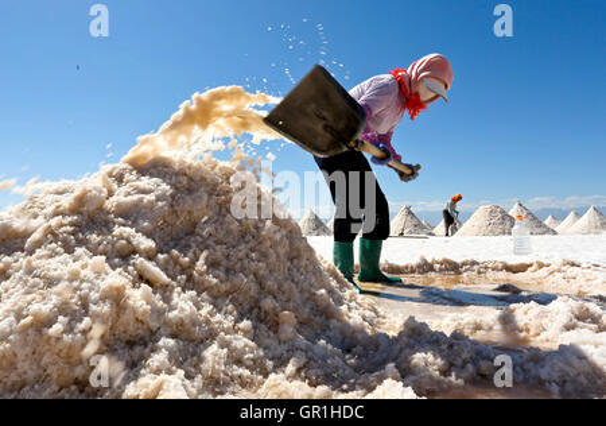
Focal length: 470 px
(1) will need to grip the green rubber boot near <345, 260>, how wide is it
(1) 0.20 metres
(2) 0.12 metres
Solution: 2
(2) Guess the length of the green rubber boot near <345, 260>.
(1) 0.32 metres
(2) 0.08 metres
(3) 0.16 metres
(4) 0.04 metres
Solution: 1
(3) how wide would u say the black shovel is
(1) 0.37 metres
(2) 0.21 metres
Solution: 1
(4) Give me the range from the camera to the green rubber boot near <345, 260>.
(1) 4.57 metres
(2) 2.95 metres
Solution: 2
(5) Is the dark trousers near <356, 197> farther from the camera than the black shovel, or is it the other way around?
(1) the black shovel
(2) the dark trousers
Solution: 2
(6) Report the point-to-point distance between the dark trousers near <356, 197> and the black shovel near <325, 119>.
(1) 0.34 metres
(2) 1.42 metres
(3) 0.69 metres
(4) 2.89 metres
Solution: 3
